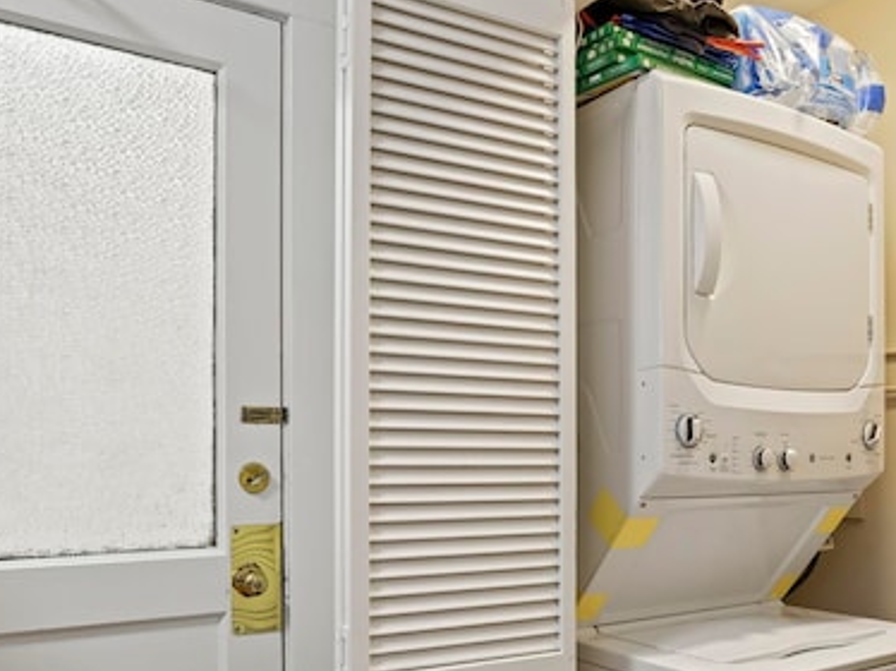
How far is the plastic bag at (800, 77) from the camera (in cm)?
197.3
